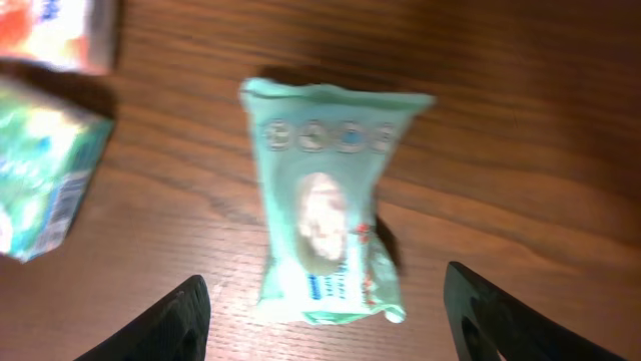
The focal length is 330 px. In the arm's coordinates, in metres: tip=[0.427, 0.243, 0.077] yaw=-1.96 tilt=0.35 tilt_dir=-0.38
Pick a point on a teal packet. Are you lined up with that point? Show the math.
Teal packet: pixel (328, 129)
Spot straight below the gripper: (318, 247)
Offset right in the image: about 0.004 m
Offset up in the image: about 0.054 m
Image right, in the arm's axes = (cos(yaw), sin(yaw)) = (cos(-1.96), sin(-1.96)) = (-0.379, -0.925)
Image up, in the arm's axes = (-sin(yaw), cos(yaw)) = (0.925, -0.379)
Move = offset right * image right + offset up * image up = 0.004 * (-0.379, -0.925) + 0.054 * (0.925, -0.379) = (0.048, -0.024) m
Goal = tip + move = (0.427, 0.243) + (0.048, -0.024) = (0.475, 0.219) m
Length of the move = sqrt(0.048^2 + (-0.024)^2) = 0.054 m
Lined up (within 0.02 m)? 0.054 >= 0.02, so no
